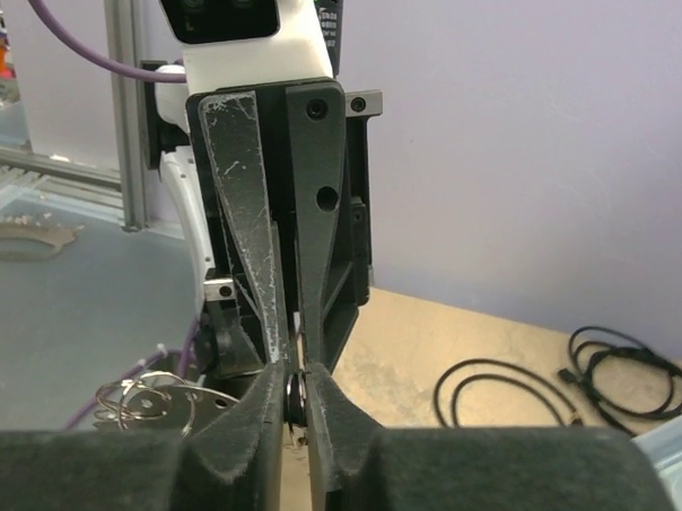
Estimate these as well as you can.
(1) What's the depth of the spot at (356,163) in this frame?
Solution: 20.9 cm
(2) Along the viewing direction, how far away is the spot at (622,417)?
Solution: 61.0 cm
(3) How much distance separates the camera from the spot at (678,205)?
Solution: 63.6 cm
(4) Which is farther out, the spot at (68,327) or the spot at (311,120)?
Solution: The spot at (68,327)
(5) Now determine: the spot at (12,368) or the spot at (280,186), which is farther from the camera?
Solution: The spot at (12,368)
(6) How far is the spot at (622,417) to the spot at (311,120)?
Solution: 60.7 cm
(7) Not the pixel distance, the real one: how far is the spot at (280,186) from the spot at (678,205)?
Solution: 63.0 cm
